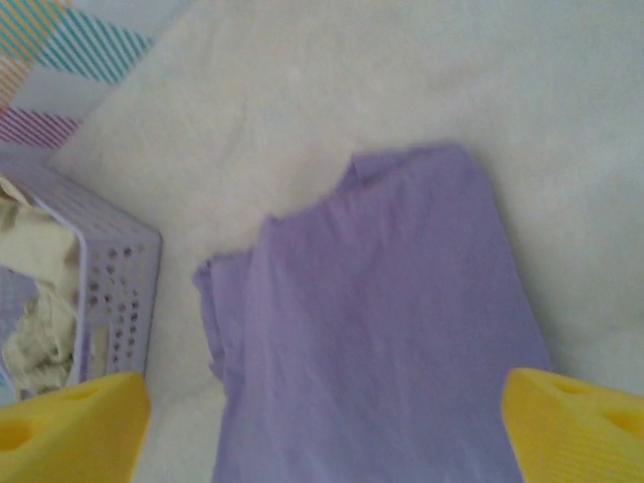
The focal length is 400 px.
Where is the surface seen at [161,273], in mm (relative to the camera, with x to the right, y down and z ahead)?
(-162, 32, 410)

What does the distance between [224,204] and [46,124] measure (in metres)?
0.307

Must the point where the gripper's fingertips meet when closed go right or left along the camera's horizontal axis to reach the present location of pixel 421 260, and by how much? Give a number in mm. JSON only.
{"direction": "right", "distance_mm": 55}

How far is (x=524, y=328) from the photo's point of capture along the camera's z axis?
19.6 cm

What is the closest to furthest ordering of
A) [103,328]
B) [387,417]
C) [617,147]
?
[617,147] → [387,417] → [103,328]

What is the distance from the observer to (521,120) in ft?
0.667

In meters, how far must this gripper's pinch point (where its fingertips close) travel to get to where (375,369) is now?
0.139

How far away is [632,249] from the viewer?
0.591 ft

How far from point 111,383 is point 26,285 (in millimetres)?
667

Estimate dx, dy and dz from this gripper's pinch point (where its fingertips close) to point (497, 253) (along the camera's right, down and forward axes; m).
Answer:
(0.091, -0.030, 0.108)

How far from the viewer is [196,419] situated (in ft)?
1.288

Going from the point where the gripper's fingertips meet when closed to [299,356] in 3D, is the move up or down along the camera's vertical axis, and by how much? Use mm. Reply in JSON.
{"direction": "down", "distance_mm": 33}

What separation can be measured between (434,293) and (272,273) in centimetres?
9.4

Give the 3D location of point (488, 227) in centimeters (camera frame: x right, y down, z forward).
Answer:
(8.8, -0.8, 20.2)

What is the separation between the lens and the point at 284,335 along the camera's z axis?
239 mm

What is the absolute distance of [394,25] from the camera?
24.0 centimetres

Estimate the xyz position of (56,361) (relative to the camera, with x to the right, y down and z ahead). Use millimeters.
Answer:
(-321, 147, 483)

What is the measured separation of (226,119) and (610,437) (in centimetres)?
32.9

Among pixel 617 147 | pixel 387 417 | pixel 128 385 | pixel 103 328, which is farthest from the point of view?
pixel 103 328

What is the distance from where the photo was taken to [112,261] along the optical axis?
35.9 cm

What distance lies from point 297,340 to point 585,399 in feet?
0.578

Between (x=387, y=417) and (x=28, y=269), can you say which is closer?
(x=387, y=417)

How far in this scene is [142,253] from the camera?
1.267 feet

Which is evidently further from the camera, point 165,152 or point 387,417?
point 165,152

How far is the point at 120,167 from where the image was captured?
0.446 m

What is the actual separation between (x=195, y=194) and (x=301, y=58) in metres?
0.158

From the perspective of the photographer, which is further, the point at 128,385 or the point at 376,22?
the point at 376,22
